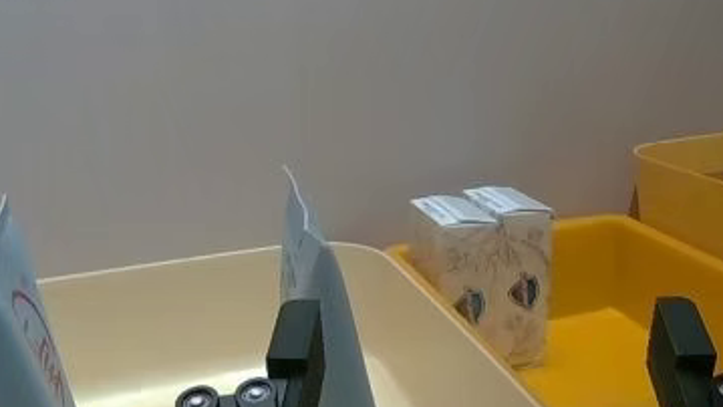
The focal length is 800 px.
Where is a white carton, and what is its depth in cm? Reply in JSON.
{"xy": [456, 234], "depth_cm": 44.4}
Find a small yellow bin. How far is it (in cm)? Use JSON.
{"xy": [613, 264], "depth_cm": 56.1}
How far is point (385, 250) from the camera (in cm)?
50.6
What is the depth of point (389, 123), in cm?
50.3
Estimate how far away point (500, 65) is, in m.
0.522
